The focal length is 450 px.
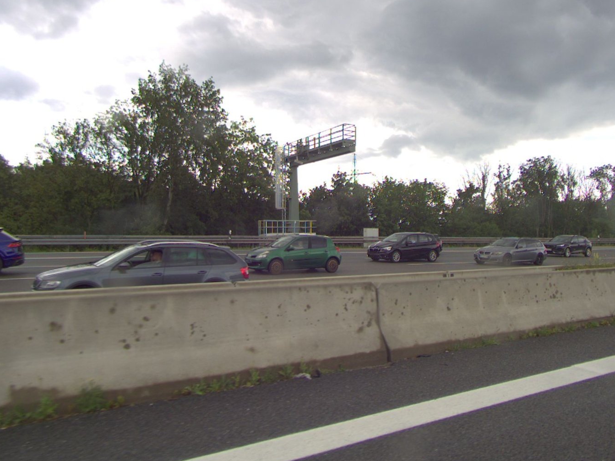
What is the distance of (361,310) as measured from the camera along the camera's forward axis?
517 cm

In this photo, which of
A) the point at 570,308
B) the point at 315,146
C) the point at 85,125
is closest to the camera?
the point at 570,308

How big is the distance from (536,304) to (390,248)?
57.2 feet

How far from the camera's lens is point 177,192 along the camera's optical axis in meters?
56.4

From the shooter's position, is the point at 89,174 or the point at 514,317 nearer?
the point at 514,317

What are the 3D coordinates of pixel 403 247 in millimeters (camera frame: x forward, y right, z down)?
(24250, 5056, 886)

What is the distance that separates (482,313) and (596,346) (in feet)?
4.41

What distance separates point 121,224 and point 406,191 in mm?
48003

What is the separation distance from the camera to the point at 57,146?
4601cm

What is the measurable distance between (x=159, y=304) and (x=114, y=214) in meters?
54.1

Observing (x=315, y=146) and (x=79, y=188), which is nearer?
(x=315, y=146)

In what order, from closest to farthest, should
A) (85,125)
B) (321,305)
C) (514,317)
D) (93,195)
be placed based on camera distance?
1. (321,305)
2. (514,317)
3. (85,125)
4. (93,195)

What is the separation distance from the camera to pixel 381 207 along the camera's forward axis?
77.9m

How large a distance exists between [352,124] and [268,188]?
3063 cm

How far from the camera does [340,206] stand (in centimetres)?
7824

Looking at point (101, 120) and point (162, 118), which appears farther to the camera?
point (101, 120)

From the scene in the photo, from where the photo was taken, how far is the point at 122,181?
53781 mm

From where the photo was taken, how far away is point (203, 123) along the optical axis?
5565cm

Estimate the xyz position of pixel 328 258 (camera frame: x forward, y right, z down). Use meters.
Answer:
(18.36, 0.82, 1.10)

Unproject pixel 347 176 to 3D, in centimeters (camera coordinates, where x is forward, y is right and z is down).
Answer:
(7926, 698, -902)

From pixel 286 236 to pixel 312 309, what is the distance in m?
28.7

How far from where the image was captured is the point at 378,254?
81.1ft

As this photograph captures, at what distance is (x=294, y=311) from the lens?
4695 millimetres
